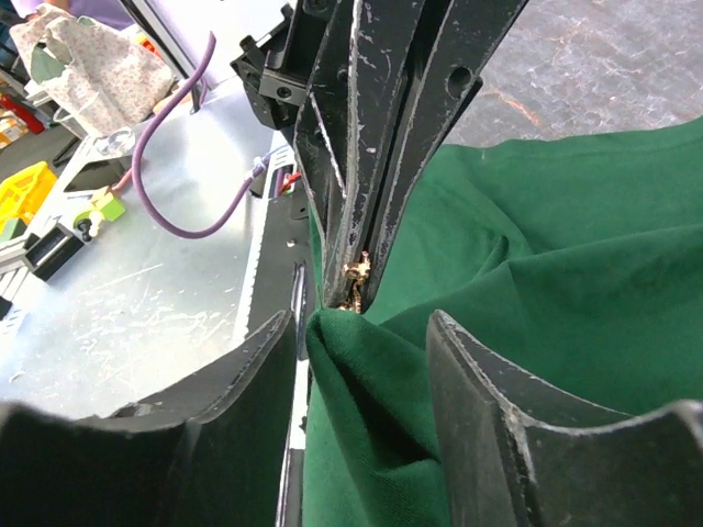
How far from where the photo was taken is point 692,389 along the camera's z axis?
24.9 cm

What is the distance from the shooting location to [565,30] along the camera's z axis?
49.6 cm

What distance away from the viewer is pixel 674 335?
0.881ft

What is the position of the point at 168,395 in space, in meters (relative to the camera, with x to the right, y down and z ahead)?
(-0.032, 0.023, 0.083)

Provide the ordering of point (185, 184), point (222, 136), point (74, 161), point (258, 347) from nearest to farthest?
point (258, 347) < point (185, 184) < point (222, 136) < point (74, 161)

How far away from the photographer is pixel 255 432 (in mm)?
93

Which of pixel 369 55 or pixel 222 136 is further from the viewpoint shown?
pixel 222 136

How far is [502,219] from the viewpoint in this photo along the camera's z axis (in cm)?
36.8

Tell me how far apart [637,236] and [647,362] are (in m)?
0.085

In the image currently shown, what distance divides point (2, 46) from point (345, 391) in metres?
3.791

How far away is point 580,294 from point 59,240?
642 millimetres

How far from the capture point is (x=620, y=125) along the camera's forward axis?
384 mm

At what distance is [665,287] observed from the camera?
0.942 feet

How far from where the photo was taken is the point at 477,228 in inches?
14.95

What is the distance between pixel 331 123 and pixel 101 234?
576mm

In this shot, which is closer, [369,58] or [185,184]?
[369,58]

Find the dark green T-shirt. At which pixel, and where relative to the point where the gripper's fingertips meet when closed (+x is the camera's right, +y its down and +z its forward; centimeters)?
(616,253), offset (16.6, -2.4, 14.6)

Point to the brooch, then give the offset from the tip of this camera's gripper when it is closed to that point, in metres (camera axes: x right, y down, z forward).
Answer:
[355, 267], offset (-0.002, -0.016, 0.002)

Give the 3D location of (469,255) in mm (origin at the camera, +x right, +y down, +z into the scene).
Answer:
(92, -6, 367)
